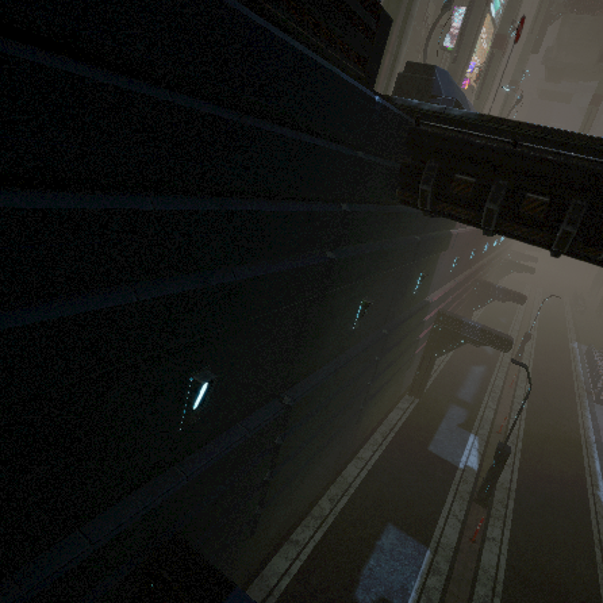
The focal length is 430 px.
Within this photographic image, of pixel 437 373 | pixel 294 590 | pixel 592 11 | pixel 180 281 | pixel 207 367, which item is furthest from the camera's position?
pixel 592 11

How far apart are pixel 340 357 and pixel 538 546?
10.9m

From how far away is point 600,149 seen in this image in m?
7.26

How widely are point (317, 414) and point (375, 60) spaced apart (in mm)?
7827

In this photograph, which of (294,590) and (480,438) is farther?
(480,438)

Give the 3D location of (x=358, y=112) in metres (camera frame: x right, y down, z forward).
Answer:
(0.89, -2.94, 6.46)

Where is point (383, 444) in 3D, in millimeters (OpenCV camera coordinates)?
(3435, 5896, 18771)

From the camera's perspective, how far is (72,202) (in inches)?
128

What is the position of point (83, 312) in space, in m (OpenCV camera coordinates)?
(-1.87, 0.08, 3.74)

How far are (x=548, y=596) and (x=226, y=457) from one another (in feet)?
41.4

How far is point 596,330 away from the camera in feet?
159

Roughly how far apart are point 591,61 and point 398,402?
44222 mm

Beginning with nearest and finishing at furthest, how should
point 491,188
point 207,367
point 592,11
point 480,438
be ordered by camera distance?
1. point 207,367
2. point 491,188
3. point 480,438
4. point 592,11

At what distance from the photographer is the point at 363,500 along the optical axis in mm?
15517

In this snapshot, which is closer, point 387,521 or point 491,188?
point 491,188

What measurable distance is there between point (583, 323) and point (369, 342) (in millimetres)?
47680

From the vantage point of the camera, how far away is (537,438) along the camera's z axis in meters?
22.6

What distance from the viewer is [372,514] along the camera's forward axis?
15.1m

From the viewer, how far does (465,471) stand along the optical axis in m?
18.6

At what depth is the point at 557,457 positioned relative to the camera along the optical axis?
21461 mm

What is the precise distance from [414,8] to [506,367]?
2390 cm

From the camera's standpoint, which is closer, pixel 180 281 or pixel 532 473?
pixel 180 281

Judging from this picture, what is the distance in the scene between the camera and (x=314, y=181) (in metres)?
6.16
